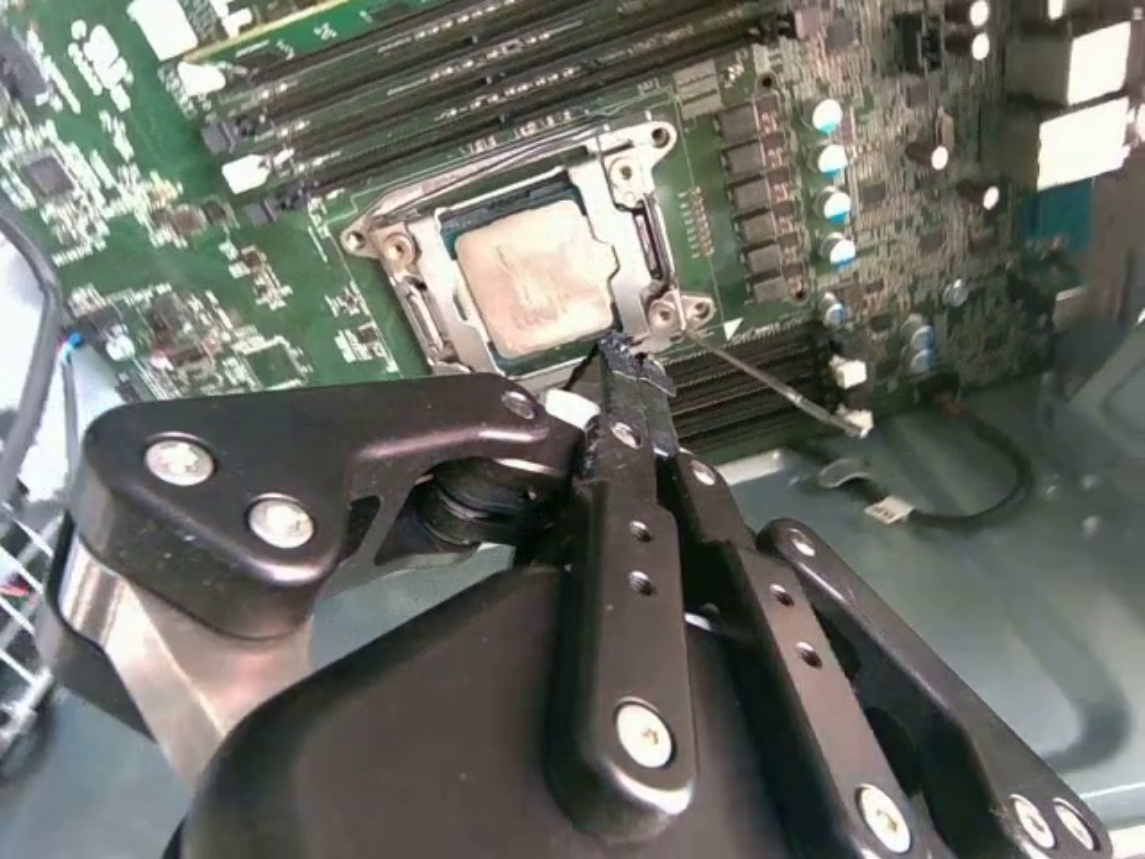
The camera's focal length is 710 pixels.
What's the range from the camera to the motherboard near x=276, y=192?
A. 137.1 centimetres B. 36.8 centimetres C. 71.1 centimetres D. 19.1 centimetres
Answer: D. 19.1 centimetres
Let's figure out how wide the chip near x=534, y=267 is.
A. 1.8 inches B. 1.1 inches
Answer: A. 1.8 inches
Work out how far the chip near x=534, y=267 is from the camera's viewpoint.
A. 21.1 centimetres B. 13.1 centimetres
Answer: A. 21.1 centimetres
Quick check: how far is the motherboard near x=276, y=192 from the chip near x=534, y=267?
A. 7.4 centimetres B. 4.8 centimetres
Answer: A. 7.4 centimetres
